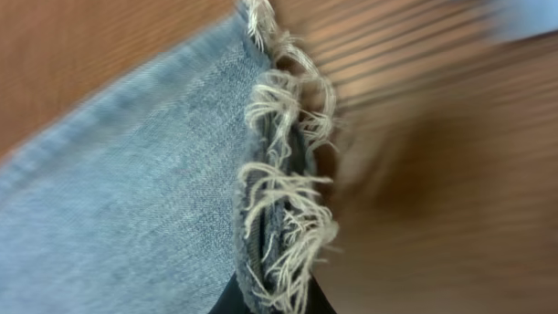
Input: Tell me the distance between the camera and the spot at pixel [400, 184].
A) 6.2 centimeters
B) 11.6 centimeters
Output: B)
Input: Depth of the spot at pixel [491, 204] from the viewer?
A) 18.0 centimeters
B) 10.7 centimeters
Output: B)
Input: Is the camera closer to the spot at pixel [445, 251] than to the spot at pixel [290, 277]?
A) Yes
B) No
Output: B)
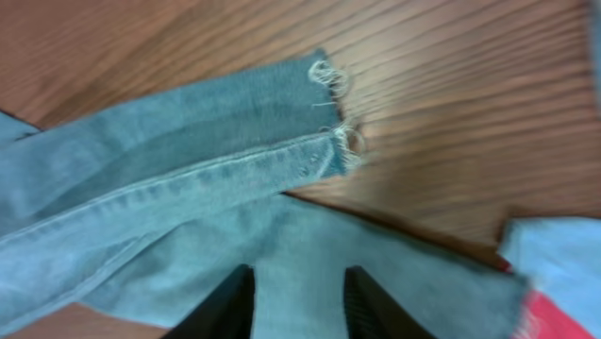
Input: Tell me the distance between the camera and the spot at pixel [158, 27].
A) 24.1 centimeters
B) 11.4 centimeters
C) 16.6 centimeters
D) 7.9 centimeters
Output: A)
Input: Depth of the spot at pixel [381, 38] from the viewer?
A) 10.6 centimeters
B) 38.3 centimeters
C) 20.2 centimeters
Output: C)
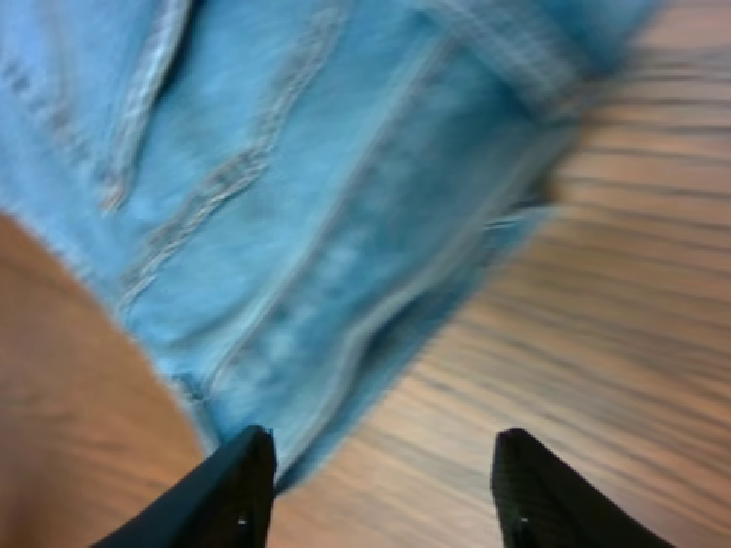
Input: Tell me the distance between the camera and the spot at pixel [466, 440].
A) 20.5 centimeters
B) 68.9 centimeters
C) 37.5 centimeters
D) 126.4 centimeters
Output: A)
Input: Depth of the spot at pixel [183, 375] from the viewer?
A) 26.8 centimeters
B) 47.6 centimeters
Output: A)
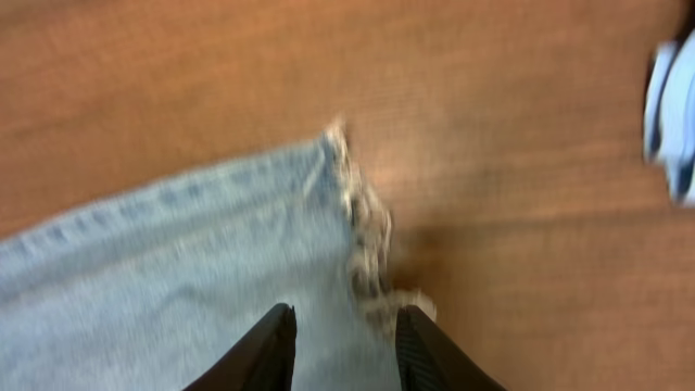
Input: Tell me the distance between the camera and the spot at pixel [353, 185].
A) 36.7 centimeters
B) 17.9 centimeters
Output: B)
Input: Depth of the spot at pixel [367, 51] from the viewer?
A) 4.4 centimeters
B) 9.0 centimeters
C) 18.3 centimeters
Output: C)
